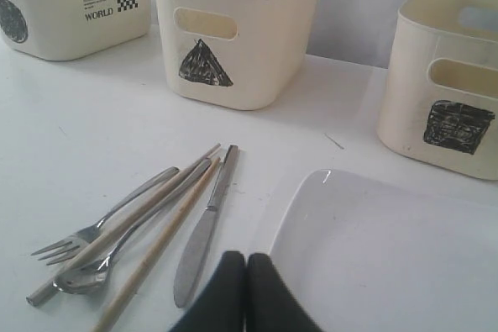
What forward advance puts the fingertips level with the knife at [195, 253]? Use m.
0.203 metres along the approach axis.

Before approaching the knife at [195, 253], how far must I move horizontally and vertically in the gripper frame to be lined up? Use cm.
The in-plane displacement from the gripper axis to the knife at [195, 253] amounts to 4.0 centimetres left and 11.8 centimetres down.

